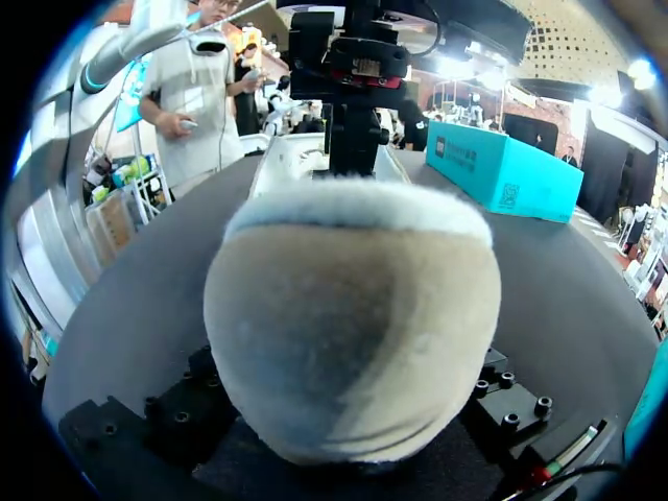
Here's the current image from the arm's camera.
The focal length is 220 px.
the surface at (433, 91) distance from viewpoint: 137.1 in
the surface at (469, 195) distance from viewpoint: 15.2 in
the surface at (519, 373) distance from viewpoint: 4.2 in
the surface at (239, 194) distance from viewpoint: 14.6 in
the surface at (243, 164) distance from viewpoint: 23.9 in
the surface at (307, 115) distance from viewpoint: 89.2 in
